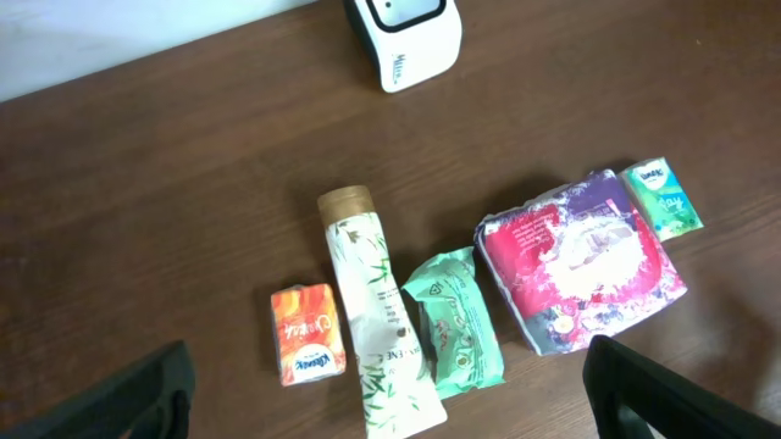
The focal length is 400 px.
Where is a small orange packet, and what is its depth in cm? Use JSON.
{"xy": [310, 348], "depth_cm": 32.9}
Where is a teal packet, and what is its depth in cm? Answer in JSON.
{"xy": [441, 285], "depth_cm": 31.8}
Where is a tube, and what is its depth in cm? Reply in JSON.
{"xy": [403, 404], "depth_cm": 30.8}
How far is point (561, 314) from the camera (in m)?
0.316
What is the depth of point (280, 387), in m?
0.343
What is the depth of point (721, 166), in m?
0.420
